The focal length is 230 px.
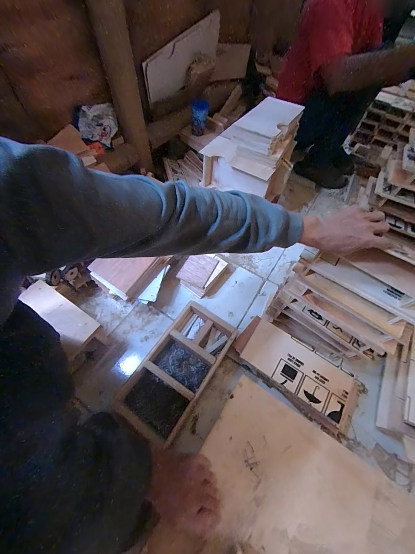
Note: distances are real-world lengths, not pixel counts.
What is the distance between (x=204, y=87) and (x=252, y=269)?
0.883 m

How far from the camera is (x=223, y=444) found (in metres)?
0.429

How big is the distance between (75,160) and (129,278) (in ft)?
1.397

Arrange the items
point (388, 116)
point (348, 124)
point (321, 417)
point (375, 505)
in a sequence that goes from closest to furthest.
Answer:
point (375, 505), point (321, 417), point (348, 124), point (388, 116)

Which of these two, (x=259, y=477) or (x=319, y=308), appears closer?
(x=259, y=477)

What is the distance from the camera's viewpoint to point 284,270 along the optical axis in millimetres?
822

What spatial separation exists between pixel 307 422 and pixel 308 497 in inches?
4.46

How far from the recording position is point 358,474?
417 millimetres

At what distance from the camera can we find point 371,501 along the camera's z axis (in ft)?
1.305

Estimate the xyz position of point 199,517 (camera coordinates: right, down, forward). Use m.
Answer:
(-0.012, 0.388, 0.363)

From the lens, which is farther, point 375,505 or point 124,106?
point 124,106

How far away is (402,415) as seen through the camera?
1.782 ft

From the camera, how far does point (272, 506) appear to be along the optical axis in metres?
0.389

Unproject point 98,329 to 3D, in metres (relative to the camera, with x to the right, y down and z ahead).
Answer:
(-0.260, 0.124, 0.535)

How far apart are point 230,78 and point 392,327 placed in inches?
48.07

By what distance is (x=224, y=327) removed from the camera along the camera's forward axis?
0.636 metres

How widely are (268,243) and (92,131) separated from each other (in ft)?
2.233

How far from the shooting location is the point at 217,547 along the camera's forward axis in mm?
357

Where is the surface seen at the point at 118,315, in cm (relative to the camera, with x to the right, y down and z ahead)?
(-27.0, 11.7, 68.6)

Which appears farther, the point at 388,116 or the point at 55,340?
the point at 388,116

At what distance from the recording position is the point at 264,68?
1.040 meters

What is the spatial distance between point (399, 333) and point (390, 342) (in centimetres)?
3.7

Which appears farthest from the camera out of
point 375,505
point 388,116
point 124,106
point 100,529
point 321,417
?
point 388,116
